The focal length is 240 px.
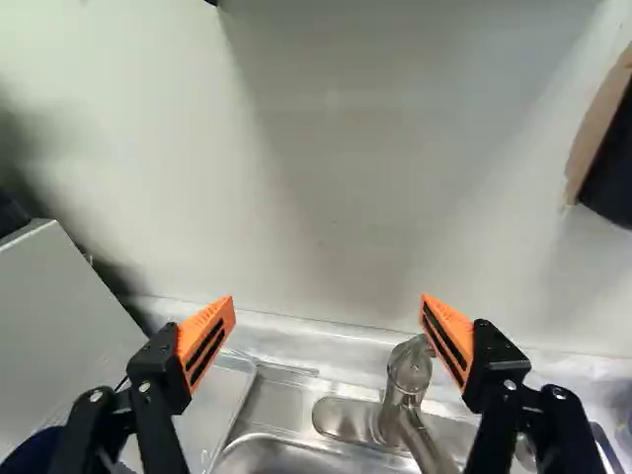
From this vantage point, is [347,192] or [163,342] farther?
[347,192]

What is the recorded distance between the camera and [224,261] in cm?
39.0

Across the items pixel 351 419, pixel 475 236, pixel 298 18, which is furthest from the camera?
pixel 351 419

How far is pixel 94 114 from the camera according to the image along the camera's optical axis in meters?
0.290

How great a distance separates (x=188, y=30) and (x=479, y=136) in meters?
0.297

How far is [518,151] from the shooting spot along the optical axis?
0.729ft

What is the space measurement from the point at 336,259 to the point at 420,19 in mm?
260

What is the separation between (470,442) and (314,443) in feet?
0.753

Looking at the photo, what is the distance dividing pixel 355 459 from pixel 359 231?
0.333 meters

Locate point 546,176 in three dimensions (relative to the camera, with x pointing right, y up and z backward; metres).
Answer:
(0.219, 0.069, -0.229)

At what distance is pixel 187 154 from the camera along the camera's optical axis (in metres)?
0.295

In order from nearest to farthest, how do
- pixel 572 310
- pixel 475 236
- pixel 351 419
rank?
pixel 475 236, pixel 572 310, pixel 351 419

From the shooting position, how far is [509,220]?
26.0 cm

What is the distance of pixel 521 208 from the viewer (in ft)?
0.822

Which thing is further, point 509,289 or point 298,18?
point 509,289

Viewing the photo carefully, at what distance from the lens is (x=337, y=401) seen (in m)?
0.395

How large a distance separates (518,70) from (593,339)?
1.266 feet

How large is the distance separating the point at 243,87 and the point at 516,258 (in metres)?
0.364

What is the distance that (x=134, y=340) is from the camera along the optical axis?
1.441 feet

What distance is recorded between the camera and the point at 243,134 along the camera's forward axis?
26.6cm

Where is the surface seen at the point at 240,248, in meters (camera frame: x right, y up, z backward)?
(-0.131, -0.003, -0.367)

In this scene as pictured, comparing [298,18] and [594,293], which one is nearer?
[298,18]

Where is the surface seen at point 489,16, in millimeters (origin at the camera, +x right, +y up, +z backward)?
(127, 178, -175)
